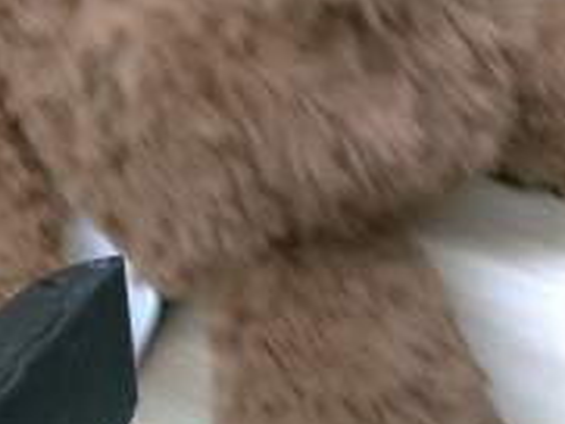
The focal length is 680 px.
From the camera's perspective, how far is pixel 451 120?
0.524 ft

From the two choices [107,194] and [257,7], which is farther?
[107,194]

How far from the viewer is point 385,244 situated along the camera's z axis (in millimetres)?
173

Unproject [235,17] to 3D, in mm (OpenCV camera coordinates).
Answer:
(-10, -43, 154)

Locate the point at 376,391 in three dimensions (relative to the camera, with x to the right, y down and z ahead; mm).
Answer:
(21, 39, 144)

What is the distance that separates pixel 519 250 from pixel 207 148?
0.112 meters

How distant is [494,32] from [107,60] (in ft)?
0.301

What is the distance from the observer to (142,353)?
21.7 cm

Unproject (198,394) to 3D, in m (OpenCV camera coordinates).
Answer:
(-0.025, 0.056, 0.208)

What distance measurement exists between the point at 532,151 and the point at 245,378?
4.59 inches

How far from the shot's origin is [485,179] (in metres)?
0.229

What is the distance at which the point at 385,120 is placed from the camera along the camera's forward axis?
6.15 inches

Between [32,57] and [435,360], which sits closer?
[435,360]

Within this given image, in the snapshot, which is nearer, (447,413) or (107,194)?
(447,413)

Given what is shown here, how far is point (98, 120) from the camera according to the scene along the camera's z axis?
0.168 m

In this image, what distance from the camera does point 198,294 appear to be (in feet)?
0.570

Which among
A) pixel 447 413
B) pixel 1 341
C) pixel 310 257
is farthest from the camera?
pixel 310 257

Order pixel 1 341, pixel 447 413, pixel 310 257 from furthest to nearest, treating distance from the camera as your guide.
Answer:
1. pixel 310 257
2. pixel 447 413
3. pixel 1 341

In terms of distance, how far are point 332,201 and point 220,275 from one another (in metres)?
0.034

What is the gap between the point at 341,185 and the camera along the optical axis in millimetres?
158

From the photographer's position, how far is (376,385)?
145 mm

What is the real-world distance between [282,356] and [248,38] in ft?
0.235
